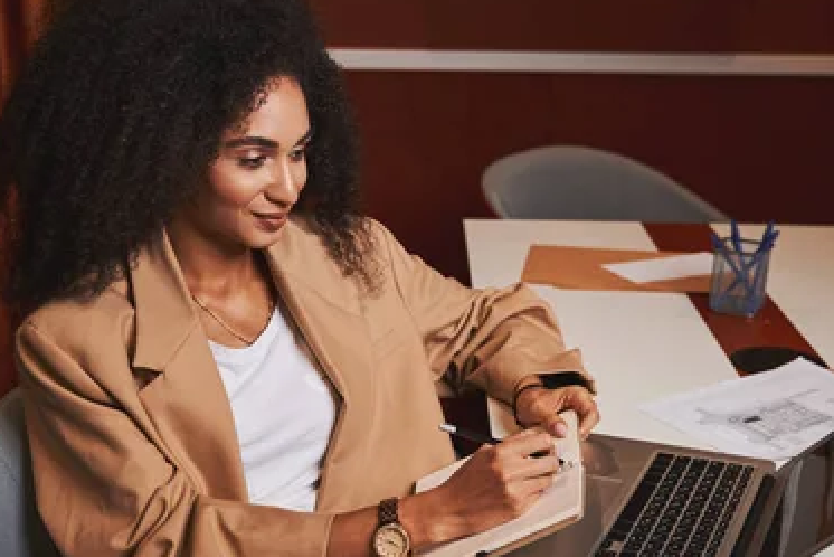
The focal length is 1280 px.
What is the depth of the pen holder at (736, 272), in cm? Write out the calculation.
Endpoints: (742, 238), (741, 317)
Actual span: about 12.8 cm
Span in pixels = sqrt((742 - 741)^2 + (317 - 238)^2) = 79 px
Distance = focal length * actual span / span in pixels = 1280 * 12.8 / 79 = 207.4 cm
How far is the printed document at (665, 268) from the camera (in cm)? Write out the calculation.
Endpoints: (605, 269), (713, 256)
Actual span: about 19.7 cm
Span in pixels = sqrt((713 - 605)^2 + (269 - 256)^2) = 109 px
Distance = focal length * actual span / span in pixels = 1280 * 19.7 / 109 = 231.3 cm
